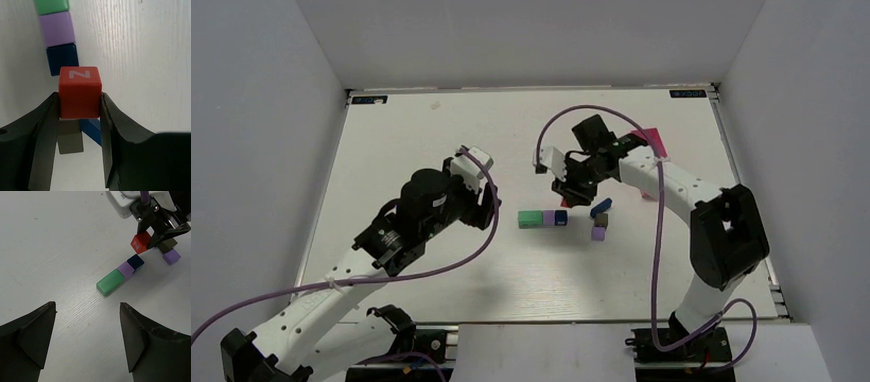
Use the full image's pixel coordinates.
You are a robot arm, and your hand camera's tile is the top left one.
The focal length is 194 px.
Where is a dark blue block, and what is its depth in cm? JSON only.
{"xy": [62, 57], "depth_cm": 19.1}
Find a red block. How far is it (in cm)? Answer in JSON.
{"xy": [80, 93], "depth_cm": 13.5}
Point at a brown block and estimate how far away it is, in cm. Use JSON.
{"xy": [70, 141], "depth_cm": 22.4}
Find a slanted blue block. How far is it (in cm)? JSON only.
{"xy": [91, 131], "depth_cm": 22.1}
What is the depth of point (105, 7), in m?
0.208
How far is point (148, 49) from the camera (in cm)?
22.6
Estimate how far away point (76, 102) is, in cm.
13.8
